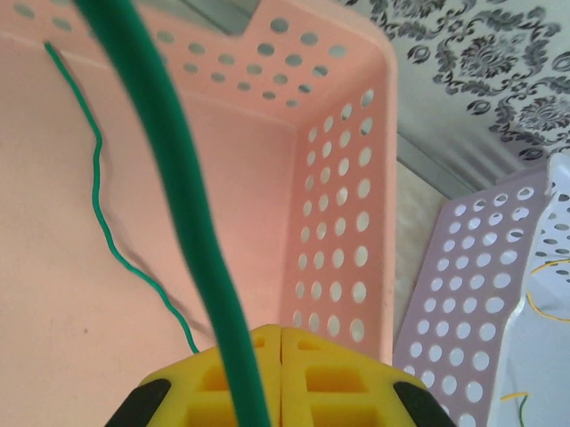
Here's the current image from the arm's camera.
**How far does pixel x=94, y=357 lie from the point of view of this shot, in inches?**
Roughly 6.2 in.

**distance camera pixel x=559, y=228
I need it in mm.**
That's 241 mm.

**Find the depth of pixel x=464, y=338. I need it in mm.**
Its depth is about 178 mm.

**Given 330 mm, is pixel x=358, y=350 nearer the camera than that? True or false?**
true

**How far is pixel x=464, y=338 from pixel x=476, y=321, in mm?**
Looks like 11 mm.

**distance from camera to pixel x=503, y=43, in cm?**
Roughly 20.1 cm from the viewpoint.

